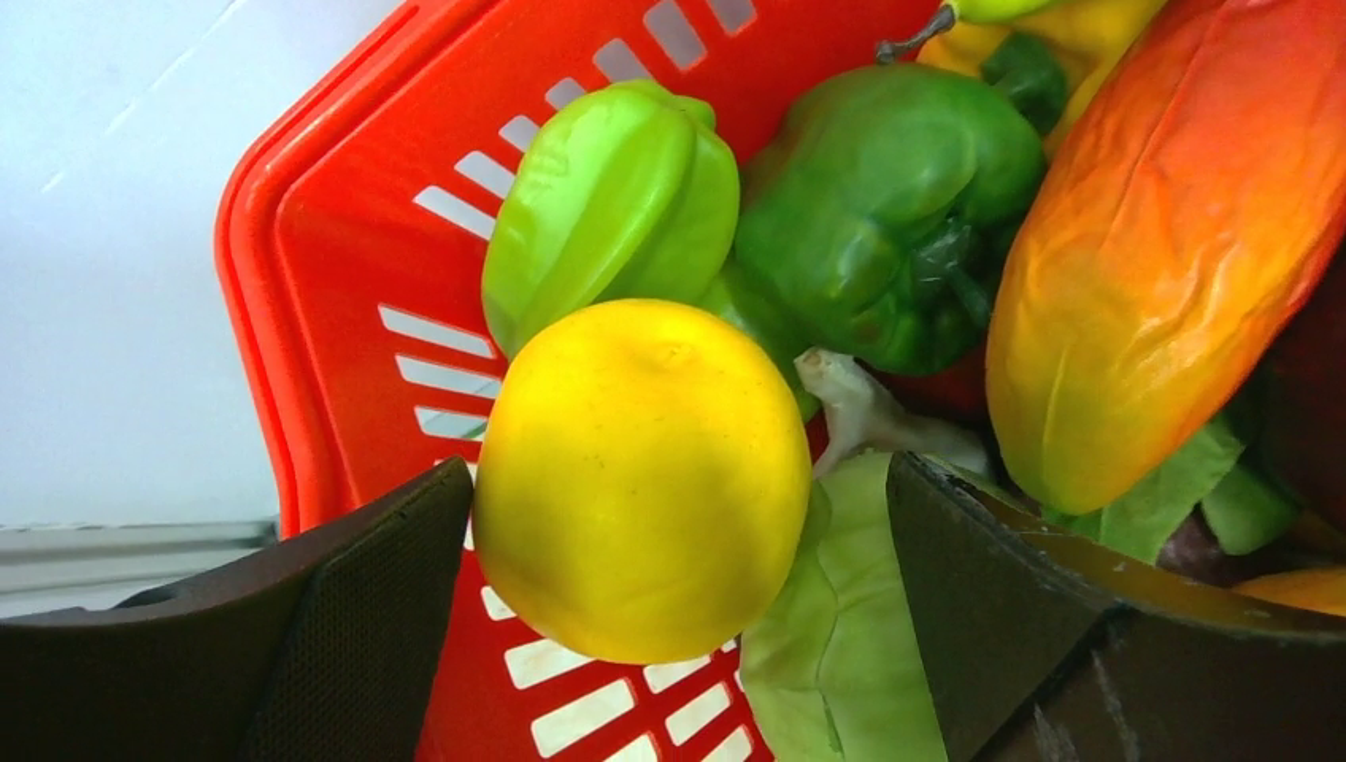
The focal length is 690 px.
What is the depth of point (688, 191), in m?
0.164
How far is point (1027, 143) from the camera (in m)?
0.149
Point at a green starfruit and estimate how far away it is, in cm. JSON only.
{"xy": [610, 200], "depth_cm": 16.0}
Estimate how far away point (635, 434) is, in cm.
12.8
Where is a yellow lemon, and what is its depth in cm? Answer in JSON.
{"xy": [643, 477], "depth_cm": 12.8}
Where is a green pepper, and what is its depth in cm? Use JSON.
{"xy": [889, 207], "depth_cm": 14.9}
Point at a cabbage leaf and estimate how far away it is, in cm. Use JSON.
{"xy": [827, 627], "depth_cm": 14.4}
